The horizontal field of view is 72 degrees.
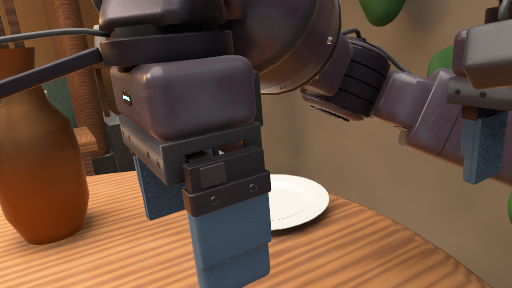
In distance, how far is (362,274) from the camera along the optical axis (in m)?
0.517

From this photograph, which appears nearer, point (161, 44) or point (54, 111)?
point (161, 44)

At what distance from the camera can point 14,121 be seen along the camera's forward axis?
60.0cm

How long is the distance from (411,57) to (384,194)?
2.156 ft

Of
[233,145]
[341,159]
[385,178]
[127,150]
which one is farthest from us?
[127,150]

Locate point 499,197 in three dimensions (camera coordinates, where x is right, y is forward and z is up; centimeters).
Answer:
(86.4, 124.6, -19.0)

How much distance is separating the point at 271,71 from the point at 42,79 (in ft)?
0.478

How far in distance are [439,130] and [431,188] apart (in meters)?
1.193

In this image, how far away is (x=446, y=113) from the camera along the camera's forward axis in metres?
0.414

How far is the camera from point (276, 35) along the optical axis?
23.0cm

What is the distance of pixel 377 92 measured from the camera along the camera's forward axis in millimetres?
449

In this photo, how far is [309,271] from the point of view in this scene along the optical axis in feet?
1.750

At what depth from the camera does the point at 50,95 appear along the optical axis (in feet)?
9.171

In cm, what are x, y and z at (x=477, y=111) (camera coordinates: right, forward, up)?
(16.0, 25.4, 2.4)

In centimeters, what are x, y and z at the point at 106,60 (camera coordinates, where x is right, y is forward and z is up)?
(-7.4, 17.3, 4.1)

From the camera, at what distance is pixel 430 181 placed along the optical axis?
1469 mm

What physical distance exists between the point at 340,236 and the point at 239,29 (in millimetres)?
484

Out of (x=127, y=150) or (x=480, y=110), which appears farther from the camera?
(x=127, y=150)

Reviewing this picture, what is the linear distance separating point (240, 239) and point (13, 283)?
577 mm

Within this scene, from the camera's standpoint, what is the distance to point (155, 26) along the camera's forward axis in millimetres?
164

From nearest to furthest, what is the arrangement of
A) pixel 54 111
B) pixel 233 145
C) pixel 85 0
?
pixel 233 145, pixel 54 111, pixel 85 0

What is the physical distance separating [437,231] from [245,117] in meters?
1.580

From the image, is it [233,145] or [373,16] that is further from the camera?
[373,16]
